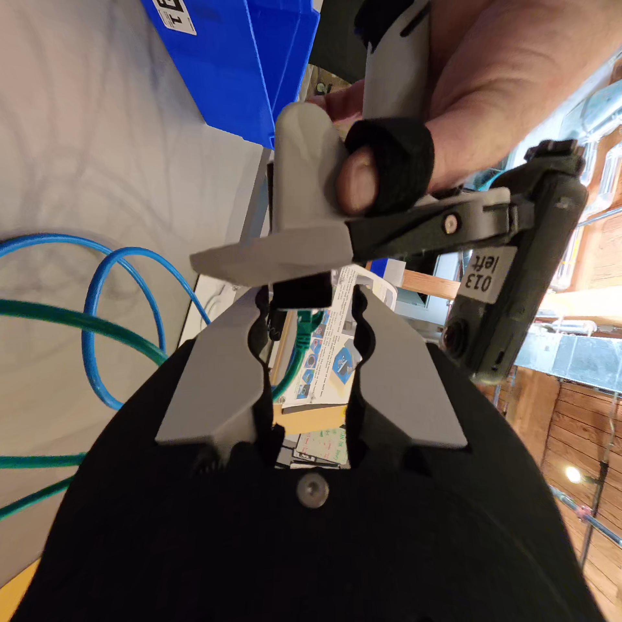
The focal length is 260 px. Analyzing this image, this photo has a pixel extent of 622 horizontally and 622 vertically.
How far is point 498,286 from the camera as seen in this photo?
0.447 feet

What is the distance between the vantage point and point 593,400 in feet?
7.901

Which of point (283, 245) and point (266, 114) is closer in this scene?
point (283, 245)

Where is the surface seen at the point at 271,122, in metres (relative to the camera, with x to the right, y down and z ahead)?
(-0.045, -0.213, 0.294)

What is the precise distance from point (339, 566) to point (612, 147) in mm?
4256

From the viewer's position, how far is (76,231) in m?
0.213

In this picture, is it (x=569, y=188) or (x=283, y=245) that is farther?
(x=569, y=188)

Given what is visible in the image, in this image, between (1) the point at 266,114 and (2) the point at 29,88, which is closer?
(2) the point at 29,88

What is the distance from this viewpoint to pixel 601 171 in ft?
8.683

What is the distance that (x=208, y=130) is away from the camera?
0.350 metres

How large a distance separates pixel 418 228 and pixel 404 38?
0.101 meters

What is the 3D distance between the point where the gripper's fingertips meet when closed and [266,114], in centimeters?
24.4

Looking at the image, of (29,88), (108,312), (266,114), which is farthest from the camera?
(266,114)

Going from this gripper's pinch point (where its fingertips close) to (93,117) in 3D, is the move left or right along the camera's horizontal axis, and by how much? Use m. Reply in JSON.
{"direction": "left", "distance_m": 0.171}

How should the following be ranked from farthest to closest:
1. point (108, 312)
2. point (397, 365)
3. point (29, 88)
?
point (108, 312) → point (29, 88) → point (397, 365)

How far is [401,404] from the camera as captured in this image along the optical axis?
7.1 centimetres

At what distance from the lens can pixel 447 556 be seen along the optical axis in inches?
1.65

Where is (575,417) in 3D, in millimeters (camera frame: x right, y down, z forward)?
(2565, 1036, 2533)

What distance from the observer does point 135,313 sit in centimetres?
30.2

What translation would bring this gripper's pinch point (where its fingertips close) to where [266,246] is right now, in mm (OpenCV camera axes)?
(-15, -7, -65)

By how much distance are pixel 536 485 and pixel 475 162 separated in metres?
0.103

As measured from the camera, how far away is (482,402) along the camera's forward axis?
0.071 m

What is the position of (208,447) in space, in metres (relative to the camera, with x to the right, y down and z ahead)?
(-0.024, 0.032, 0.061)

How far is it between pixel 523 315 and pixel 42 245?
31.5cm

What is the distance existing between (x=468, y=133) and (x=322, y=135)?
5.2 cm

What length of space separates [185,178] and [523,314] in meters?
0.370

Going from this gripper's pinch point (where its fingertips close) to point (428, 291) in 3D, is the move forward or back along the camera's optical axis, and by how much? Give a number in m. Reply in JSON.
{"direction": "forward", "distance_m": 2.668}
